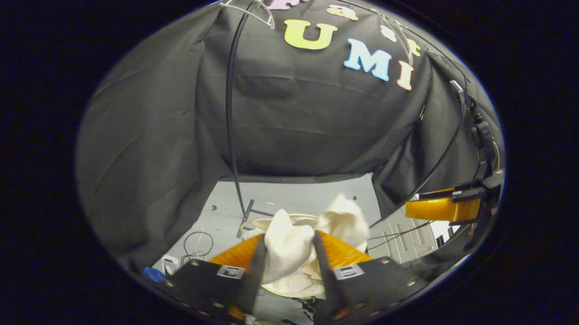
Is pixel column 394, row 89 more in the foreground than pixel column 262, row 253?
no
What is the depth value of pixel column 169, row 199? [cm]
~54.9 cm
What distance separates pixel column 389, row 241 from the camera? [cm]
~54.2 cm
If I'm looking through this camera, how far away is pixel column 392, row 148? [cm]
~113.7 cm
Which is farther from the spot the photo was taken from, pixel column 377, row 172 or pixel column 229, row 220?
pixel column 377, row 172
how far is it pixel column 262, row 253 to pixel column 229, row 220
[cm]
~91.2 cm
